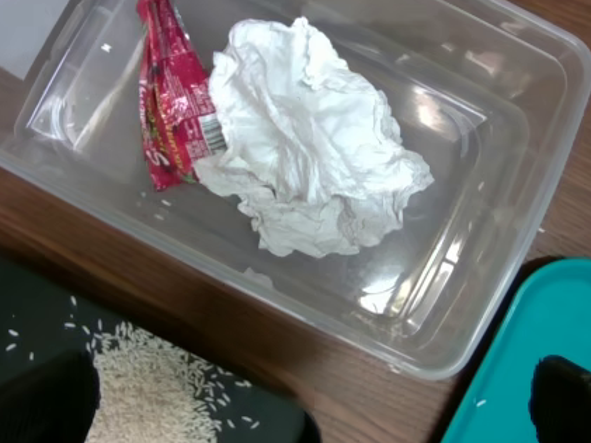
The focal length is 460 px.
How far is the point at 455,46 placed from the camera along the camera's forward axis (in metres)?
0.279

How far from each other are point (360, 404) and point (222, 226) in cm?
15.4

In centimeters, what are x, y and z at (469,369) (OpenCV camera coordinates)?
(11.9, 10.1, 30.8)

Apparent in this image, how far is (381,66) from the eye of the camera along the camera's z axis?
1.064 ft

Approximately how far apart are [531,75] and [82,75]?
29.8 centimetres

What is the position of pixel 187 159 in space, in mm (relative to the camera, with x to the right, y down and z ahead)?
(-70, -41, 301)

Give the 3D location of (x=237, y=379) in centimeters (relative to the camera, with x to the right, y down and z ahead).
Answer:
(-3.8, 10.6, 30.9)

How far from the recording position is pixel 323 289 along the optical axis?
0.315m

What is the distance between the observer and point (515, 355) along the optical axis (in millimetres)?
307

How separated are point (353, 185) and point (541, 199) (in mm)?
113

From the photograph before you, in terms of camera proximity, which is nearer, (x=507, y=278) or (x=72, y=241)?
(x=507, y=278)

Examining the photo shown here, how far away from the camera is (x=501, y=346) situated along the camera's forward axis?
1.010ft

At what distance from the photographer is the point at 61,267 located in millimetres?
323

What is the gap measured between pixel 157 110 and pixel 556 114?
23.7 centimetres

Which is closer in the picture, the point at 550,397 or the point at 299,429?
the point at 550,397

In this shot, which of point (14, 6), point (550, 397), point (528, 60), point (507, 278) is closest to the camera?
point (550, 397)

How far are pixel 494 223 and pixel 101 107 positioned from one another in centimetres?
28.9

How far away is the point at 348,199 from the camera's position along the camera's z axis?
29.8cm

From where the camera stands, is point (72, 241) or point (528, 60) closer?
point (528, 60)

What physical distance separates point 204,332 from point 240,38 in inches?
7.80

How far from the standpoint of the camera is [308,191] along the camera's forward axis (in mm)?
283

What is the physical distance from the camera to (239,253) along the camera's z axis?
31.7 centimetres

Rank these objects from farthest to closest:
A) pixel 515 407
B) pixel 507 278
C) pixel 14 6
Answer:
pixel 515 407 > pixel 14 6 > pixel 507 278
